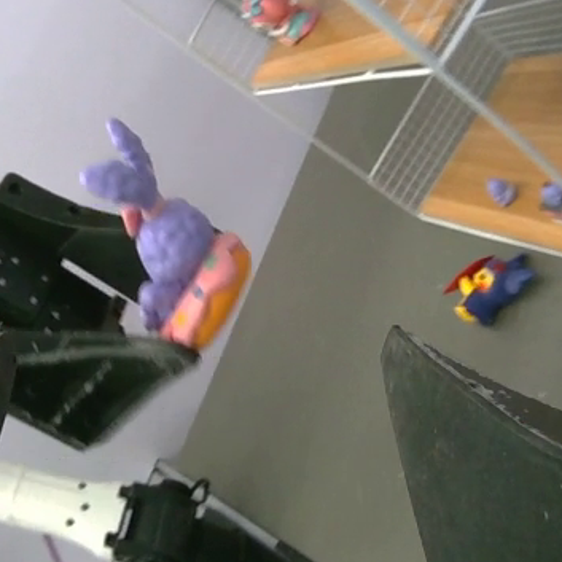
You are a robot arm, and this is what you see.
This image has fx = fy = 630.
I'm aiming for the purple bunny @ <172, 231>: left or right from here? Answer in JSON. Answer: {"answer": "left"}
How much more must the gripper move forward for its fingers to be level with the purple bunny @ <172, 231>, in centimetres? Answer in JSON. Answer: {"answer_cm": 8.3}
